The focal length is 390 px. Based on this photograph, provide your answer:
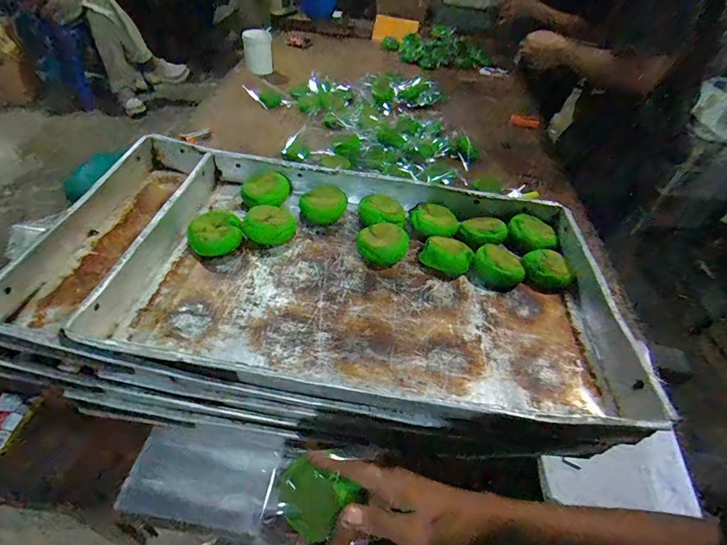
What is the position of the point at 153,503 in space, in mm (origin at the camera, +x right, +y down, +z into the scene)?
(-277, 304, 514)

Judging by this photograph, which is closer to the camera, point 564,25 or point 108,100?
point 564,25

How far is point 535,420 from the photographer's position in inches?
15.00

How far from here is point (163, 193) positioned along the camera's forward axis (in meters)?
0.65

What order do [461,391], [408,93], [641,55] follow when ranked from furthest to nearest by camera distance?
[408,93] > [641,55] > [461,391]

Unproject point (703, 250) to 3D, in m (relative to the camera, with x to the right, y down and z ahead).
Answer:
(1.515, -0.099, 1.754)

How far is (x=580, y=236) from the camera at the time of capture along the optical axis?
1.978ft

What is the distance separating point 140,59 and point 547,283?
260.7 cm

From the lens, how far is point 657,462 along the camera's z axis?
0.57 metres

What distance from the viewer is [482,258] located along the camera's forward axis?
59.1 cm

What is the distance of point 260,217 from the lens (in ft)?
1.95

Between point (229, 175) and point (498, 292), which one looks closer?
point (498, 292)

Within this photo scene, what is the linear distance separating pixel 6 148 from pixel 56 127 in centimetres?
26.6

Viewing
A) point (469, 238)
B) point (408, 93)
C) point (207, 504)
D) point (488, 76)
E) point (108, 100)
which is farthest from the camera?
point (108, 100)

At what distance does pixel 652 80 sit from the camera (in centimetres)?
92.2

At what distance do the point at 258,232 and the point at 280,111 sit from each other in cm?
87.4

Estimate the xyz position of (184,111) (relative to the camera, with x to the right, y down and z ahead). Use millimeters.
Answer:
(-1140, -1030, 2477)

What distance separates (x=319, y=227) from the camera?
25.24 inches

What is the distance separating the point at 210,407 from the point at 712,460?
2.426ft

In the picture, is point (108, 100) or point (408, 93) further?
point (108, 100)

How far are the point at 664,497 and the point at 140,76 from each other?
9.436ft

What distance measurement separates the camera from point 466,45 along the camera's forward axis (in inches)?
63.88

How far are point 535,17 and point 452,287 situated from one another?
154.0cm
